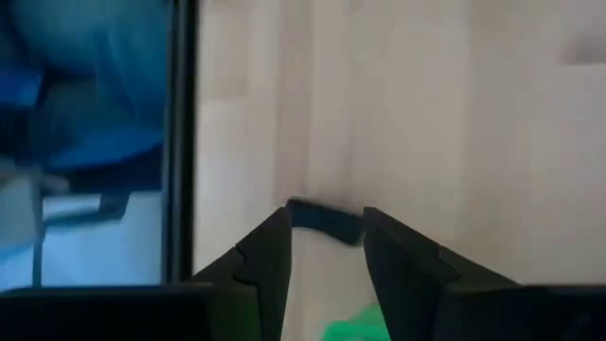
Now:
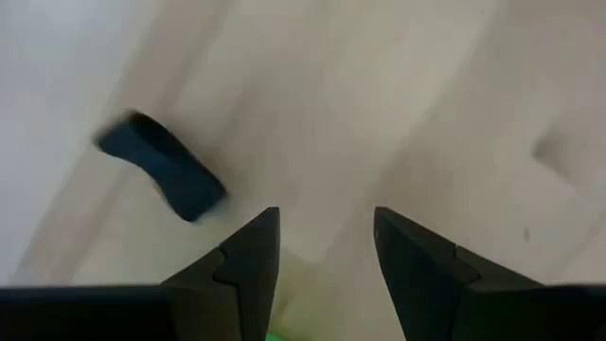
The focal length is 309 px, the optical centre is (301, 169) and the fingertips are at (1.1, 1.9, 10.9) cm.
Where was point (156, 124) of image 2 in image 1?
[302, 200]
